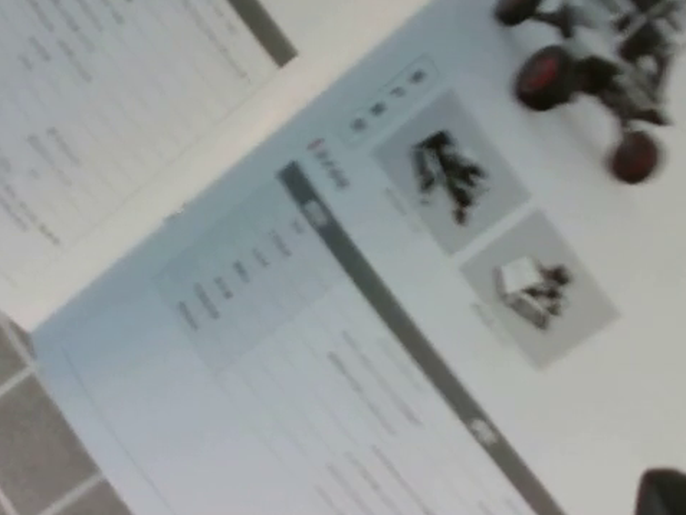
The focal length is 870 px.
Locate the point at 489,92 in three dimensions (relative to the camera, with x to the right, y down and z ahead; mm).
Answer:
(45, -50, 268)

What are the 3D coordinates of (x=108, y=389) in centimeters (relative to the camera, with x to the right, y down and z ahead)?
(-8.1, 4.6, 30.2)

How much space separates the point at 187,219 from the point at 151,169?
0.020 meters

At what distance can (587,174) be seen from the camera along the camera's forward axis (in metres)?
0.265

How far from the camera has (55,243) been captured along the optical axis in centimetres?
30.2

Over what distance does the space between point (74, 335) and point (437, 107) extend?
0.146m

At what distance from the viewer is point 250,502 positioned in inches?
11.72

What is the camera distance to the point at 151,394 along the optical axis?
30.0 centimetres

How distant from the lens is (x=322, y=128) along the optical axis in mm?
277

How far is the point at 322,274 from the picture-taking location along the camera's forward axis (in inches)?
11.10

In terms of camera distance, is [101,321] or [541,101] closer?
[541,101]

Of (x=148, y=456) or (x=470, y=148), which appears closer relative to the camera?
(x=470, y=148)

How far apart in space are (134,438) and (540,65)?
0.597 feet

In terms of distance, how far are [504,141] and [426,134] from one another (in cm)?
2.4

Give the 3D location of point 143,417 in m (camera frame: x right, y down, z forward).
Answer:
(-0.069, 0.056, 0.301)

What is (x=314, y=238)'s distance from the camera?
281mm

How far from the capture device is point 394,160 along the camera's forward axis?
274 mm

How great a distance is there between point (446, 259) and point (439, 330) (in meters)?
0.023

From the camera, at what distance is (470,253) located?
0.273m

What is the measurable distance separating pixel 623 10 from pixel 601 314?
90 millimetres
